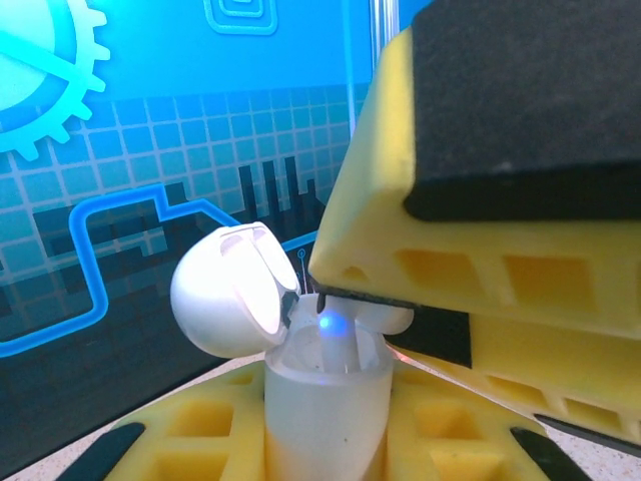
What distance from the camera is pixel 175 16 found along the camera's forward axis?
48.7 centimetres

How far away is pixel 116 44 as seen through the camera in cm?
45.1

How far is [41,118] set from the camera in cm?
41.8

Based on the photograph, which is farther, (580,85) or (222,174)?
(222,174)

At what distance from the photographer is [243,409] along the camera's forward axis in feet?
0.213

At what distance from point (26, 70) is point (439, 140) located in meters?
0.514

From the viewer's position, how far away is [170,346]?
56.2 centimetres

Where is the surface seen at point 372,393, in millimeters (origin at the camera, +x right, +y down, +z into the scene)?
(8, 22, 57)

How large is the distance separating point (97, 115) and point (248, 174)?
21.5 cm

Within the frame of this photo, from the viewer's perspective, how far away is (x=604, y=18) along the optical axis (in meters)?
0.032

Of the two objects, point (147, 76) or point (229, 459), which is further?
point (147, 76)

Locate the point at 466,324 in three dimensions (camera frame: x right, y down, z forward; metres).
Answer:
(0.027, 0.016, 0.073)

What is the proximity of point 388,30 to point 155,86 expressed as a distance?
0.415 meters

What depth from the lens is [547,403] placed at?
0.214 ft

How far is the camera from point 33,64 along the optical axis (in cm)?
40.5

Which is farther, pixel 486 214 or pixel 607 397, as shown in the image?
pixel 607 397

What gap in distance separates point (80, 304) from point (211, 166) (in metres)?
0.244
